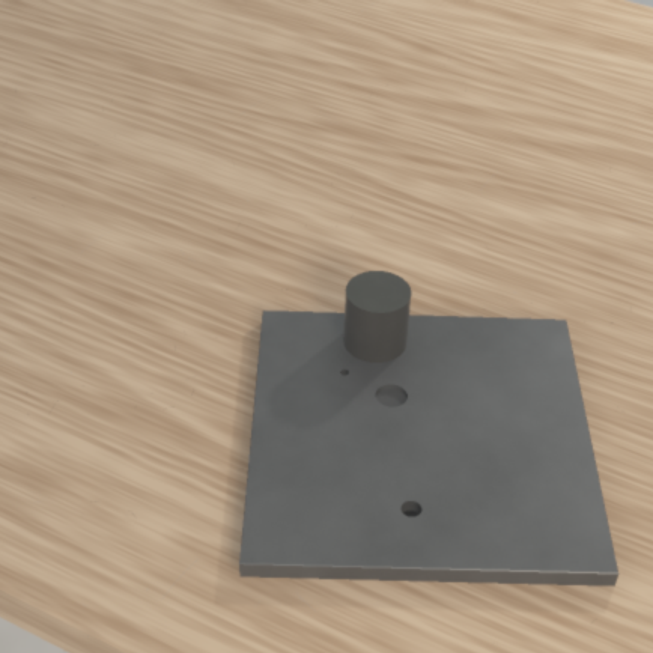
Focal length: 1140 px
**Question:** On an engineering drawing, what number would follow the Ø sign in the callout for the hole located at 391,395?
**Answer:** About 1.7 cm

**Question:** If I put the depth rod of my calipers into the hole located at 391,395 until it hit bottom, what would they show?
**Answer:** About 0.4 cm

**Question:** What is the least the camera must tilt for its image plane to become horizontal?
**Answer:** About 49°

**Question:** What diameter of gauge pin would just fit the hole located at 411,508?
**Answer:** About 1.0 cm

